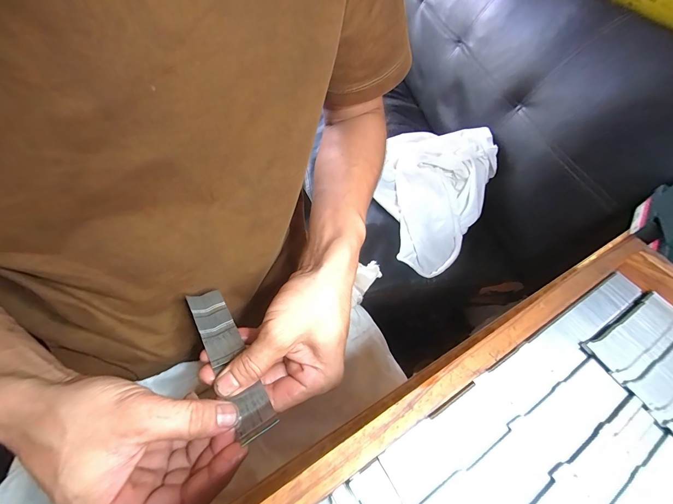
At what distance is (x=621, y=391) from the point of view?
0.176 meters

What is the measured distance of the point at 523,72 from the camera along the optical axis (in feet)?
2.567

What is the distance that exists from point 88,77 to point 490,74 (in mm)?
999

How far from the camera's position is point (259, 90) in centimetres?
22.7

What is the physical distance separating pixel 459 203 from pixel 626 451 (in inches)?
26.87

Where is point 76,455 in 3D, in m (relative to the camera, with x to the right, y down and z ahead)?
(-0.142, 0.112, 0.169)

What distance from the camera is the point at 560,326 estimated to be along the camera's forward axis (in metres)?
0.197

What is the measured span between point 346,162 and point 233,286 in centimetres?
17.7

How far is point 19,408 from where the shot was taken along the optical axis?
0.178 metres

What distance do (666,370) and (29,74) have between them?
0.384m

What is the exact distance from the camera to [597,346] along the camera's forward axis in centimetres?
18.6

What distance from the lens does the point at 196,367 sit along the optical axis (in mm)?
339

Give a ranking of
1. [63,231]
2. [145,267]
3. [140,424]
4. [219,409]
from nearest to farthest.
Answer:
[140,424], [219,409], [63,231], [145,267]

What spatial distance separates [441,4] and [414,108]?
0.383 metres

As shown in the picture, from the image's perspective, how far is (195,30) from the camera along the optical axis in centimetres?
17.9

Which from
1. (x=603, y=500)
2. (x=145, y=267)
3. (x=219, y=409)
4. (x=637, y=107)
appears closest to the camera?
(x=603, y=500)

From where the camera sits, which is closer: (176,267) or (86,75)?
(86,75)

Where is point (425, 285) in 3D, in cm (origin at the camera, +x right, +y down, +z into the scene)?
(20.5, 7.6, 71.5)

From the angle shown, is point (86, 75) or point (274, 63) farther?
point (274, 63)

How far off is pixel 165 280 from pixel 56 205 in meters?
0.105

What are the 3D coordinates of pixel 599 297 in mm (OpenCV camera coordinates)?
(181, 31, 213)

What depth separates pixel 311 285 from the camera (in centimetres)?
23.7

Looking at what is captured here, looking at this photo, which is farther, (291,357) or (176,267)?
(176,267)
